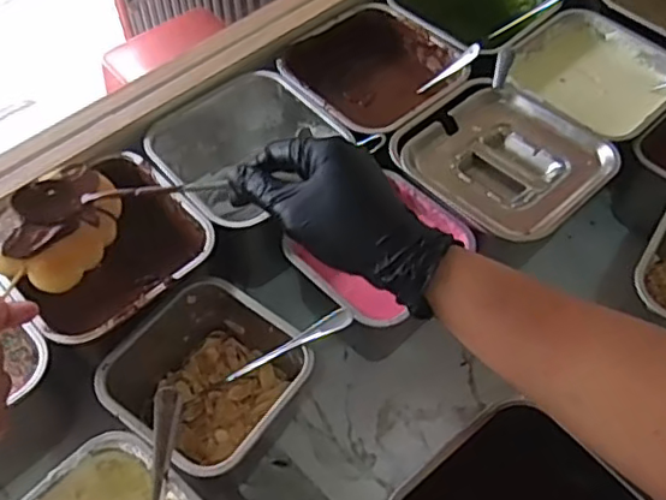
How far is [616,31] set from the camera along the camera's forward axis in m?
0.66

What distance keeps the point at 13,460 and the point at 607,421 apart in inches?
16.52

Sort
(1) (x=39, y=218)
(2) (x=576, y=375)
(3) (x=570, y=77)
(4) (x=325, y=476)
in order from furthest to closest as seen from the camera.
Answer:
(3) (x=570, y=77), (4) (x=325, y=476), (1) (x=39, y=218), (2) (x=576, y=375)

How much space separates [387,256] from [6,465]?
34.8 centimetres

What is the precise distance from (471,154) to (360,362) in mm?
192

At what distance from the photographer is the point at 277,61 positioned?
2.024 ft

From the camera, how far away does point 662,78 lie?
642 millimetres

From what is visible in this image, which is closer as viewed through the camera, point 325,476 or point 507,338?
point 507,338

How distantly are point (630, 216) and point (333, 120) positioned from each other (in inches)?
11.86

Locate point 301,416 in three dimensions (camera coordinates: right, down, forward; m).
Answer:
(-0.025, 0.130, 0.550)

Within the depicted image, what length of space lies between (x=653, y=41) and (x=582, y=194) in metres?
0.21

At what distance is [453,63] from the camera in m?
0.63

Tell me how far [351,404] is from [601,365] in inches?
9.47

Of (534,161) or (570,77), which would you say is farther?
(570,77)

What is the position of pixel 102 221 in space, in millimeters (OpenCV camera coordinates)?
(-152, -19, 465)

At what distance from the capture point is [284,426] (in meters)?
0.54

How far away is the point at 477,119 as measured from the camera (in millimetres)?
591

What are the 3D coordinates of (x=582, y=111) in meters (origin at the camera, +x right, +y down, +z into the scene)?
(0.224, -0.125, 0.633)

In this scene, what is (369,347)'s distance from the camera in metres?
0.58

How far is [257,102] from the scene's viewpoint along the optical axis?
625 mm

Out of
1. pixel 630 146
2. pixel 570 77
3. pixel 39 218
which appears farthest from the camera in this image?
pixel 570 77

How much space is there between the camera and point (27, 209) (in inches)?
17.05
